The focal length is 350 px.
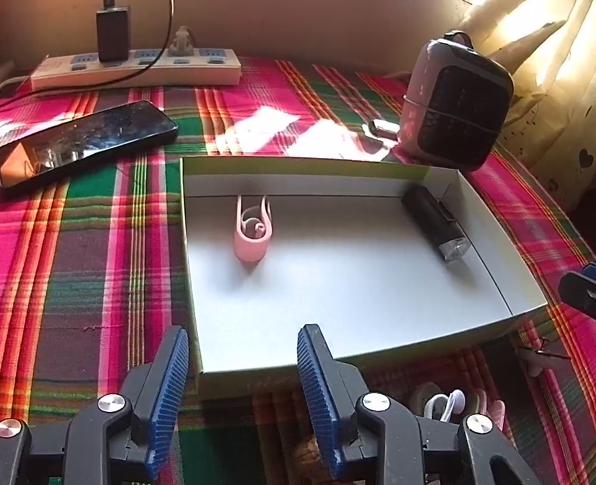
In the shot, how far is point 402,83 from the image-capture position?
56.8 centimetres

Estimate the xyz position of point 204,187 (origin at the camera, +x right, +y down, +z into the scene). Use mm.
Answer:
(-64, -38, 236)

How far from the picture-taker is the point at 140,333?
0.166 m

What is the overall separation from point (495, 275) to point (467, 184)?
0.082 meters

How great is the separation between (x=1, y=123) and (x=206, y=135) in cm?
23.0

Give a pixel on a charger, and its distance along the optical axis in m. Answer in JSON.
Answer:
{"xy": [113, 34], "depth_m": 0.311}

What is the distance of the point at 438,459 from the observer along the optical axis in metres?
0.068

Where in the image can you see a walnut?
[313,458]

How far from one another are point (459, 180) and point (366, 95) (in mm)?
237

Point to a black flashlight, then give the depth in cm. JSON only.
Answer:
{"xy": [437, 222], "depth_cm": 26.3}

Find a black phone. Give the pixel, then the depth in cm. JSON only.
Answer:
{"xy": [86, 142], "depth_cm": 24.3}

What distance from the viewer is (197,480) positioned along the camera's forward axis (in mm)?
126

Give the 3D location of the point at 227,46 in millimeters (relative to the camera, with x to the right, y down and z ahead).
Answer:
(-100, -310, 489)

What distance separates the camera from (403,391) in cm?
18.2

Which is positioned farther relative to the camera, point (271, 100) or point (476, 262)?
point (271, 100)

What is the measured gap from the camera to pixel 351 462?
67 millimetres

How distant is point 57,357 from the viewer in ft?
0.467

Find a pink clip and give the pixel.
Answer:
(253, 234)

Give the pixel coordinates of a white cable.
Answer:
[448, 404]

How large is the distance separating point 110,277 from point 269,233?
97 millimetres

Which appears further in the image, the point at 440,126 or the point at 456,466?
the point at 440,126

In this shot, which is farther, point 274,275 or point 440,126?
point 440,126

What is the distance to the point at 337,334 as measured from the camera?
19.5 centimetres
